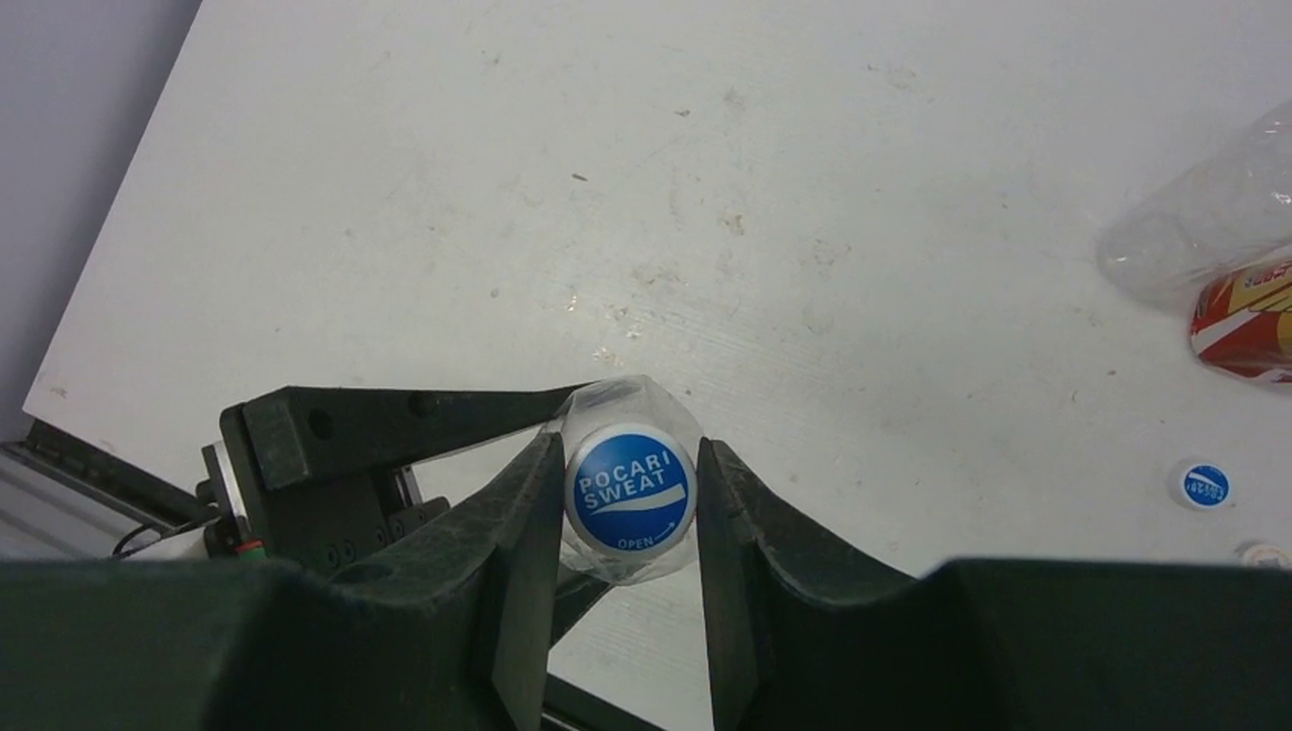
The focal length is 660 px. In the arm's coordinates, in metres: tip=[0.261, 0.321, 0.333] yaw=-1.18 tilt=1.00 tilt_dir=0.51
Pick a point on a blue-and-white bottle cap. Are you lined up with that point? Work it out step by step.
Blue-and-white bottle cap: at (630, 472)
Spot straight below the gripper: (627, 445)
Error right in the image ≈ 0.002 m
Error up in the image ≈ -0.006 m
Image right, in the arm's axes = (cos(yaw), sin(yaw)) = (cos(-1.18), sin(-1.18)) = (0.381, -0.925)
Image up, in the arm's axes = (-sin(yaw), cos(yaw)) = (0.925, 0.381)
Move = error right · image right + error up · image up = 0.002 · (0.381, -0.925) + (-0.006) · (0.925, 0.381) = (-0.005, -0.004) m
Target = tip + move = (0.261, 0.321) + (-0.005, -0.004) = (0.256, 0.317) m
Length of the move = √((-0.005)² + (-0.004)²) = 0.006 m
Lined up (within 0.02 m)? 0.006 < 0.02, so yes
